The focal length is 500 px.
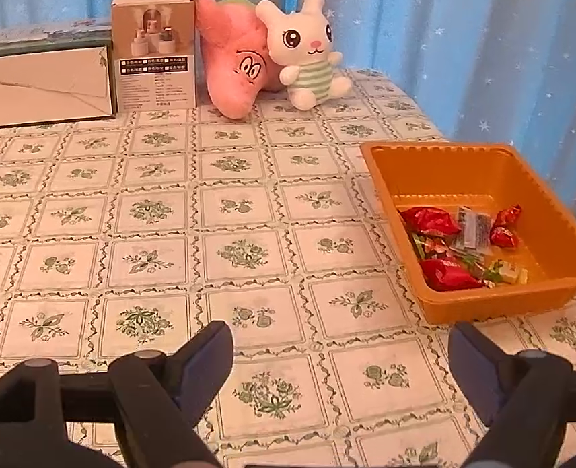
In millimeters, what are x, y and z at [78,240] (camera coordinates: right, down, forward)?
(-239, 9, 539)

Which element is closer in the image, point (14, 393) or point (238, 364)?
point (14, 393)

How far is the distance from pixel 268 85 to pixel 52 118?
14.81 inches

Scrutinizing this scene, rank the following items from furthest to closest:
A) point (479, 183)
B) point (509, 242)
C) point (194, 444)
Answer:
1. point (479, 183)
2. point (509, 242)
3. point (194, 444)

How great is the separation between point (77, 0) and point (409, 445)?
3.582ft

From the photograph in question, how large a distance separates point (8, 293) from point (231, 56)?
0.509m

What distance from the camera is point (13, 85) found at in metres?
0.702

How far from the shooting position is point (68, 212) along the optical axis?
0.575 meters

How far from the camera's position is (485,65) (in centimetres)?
102.4

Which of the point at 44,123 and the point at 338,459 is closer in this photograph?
the point at 338,459

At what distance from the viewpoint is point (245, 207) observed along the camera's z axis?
0.600 m

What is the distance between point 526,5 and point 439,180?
578 mm

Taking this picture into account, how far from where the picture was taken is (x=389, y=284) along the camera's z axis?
50.7 centimetres

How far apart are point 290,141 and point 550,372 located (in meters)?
0.665

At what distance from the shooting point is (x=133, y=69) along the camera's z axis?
0.754 metres

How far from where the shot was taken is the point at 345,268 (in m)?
0.522

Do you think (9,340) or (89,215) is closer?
(9,340)

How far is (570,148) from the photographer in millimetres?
1158

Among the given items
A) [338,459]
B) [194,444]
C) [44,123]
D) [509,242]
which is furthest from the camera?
[44,123]

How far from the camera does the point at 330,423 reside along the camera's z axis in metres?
0.377

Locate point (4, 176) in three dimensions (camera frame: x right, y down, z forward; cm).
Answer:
(-40.2, -7.5, 62.6)

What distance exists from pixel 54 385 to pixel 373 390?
35.5cm

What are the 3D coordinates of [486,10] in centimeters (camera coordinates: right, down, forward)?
(42.3, -48.5, 95.5)
